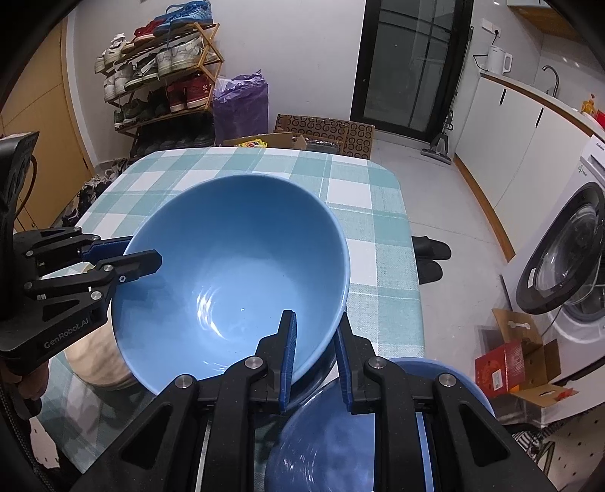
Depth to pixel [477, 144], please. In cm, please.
Approximately 119.7 cm.
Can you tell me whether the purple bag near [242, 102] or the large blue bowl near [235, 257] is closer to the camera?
The large blue bowl is nearer the lens.
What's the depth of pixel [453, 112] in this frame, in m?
About 1.271 m.
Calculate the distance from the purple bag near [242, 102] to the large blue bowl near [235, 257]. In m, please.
Roughly 0.846 m.
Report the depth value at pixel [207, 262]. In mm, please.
Pixel [207, 262] sits about 200 mm away.
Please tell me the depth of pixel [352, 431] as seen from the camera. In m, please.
Looks like 0.158 m.
